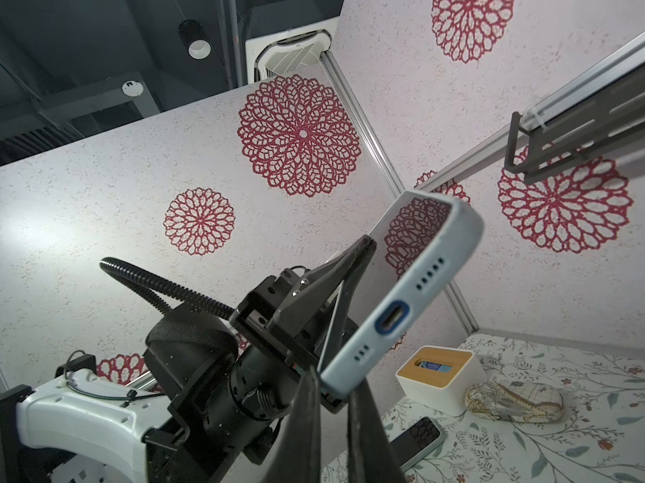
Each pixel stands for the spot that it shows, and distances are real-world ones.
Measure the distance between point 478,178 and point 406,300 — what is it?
24.86 inches

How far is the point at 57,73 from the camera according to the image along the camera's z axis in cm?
232.7

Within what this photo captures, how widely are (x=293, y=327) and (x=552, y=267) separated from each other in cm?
60.6

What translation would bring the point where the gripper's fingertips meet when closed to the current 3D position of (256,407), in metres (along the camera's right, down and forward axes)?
(-0.052, 0.068, 0.111)

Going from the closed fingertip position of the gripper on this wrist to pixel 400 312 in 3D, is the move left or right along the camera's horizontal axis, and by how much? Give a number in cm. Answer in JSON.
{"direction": "right", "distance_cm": 2.0}

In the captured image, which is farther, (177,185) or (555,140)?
(177,185)

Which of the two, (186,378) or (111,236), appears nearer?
(186,378)

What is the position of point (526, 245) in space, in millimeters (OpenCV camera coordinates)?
(443, 8, 562)

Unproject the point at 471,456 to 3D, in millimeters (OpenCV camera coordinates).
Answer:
(249, 337, 446)

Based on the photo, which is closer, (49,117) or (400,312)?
(400,312)

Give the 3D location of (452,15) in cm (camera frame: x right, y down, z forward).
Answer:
(24.9, -40.4, 49.3)

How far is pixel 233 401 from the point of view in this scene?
214 mm

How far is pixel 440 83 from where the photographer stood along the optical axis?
0.57 m

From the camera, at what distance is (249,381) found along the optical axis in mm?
208

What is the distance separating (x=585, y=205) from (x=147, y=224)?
0.93 metres

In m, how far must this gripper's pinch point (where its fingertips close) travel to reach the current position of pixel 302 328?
0.09

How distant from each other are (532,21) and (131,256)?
90.6 centimetres

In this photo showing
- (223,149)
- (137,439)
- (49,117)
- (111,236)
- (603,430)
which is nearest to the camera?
(137,439)

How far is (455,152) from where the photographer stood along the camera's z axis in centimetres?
61.5

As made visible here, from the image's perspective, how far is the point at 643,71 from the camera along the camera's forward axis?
29.9 centimetres

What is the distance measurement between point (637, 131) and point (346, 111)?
718mm

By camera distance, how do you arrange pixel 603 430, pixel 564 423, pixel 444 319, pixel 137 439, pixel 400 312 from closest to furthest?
pixel 400 312
pixel 137 439
pixel 603 430
pixel 564 423
pixel 444 319

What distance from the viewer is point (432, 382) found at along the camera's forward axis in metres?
0.57

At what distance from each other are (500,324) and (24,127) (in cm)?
322.2

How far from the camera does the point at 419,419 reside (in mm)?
590

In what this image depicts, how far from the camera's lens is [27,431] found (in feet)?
1.02

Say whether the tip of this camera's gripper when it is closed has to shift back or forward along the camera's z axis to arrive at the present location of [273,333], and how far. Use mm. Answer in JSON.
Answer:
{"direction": "forward", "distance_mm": 92}
